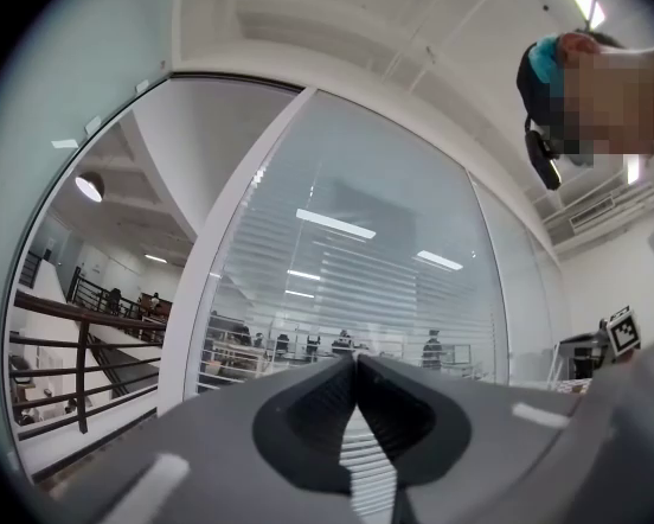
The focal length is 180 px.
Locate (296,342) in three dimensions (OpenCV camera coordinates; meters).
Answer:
(-0.065, 0.164, 0.348)

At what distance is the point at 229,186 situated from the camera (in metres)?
0.38

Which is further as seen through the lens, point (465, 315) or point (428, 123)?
point (428, 123)

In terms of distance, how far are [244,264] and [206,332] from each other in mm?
154

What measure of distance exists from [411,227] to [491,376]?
65.6 centimetres

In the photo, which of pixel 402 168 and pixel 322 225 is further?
pixel 402 168

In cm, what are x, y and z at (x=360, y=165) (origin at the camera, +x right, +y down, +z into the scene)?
(11.3, -34.5, 58.6)

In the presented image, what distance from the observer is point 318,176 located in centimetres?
50.9

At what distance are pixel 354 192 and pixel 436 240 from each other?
13.37 inches

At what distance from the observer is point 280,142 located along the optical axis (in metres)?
0.50

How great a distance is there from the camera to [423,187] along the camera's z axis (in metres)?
0.66

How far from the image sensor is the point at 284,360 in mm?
329

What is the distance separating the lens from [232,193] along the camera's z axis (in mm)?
380

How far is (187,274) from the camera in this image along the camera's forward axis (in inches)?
11.56

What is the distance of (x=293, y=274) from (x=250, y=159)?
32.7 centimetres

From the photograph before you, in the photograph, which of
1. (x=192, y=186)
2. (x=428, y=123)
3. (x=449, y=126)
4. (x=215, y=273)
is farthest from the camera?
(x=192, y=186)

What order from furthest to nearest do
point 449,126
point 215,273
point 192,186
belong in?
point 192,186 > point 449,126 > point 215,273

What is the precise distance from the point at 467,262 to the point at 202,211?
8.698 ft

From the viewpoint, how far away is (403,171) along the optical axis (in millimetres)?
658

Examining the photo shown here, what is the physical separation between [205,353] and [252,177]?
1.331 ft

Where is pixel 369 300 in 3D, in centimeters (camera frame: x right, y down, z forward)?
(10.3, 9.5, 42.4)

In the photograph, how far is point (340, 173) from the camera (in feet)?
1.77
